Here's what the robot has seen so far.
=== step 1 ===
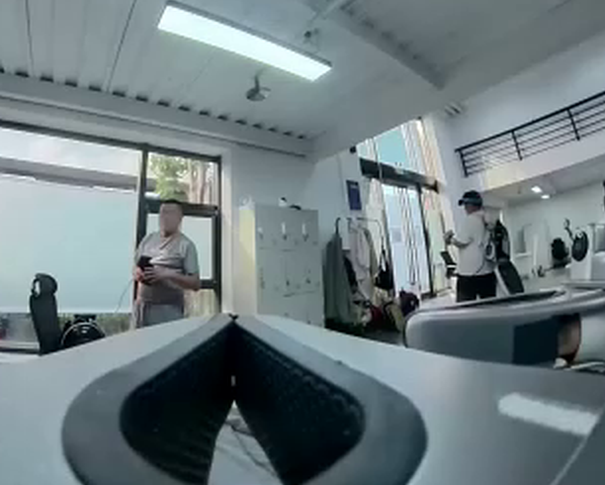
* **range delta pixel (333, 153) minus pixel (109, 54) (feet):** 6.5
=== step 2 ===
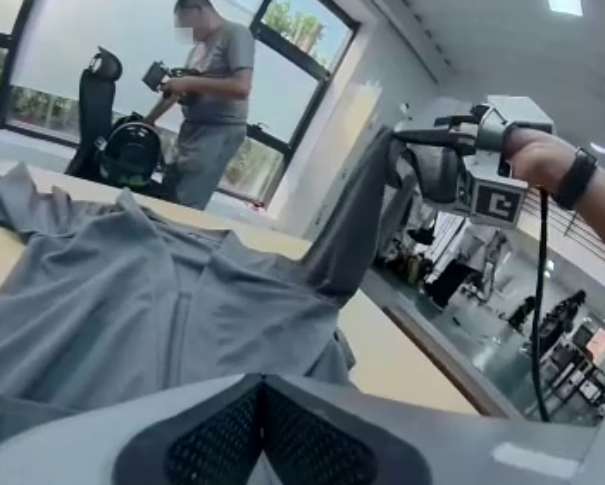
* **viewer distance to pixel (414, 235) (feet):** 11.3
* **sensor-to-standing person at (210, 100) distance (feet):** 3.8
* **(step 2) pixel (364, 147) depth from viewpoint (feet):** 6.9
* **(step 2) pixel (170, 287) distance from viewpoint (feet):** 1.1
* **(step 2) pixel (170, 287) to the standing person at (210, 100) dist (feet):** 3.8
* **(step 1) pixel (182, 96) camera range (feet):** 8.0
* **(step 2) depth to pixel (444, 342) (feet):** 7.9
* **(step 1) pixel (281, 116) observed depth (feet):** 10.2
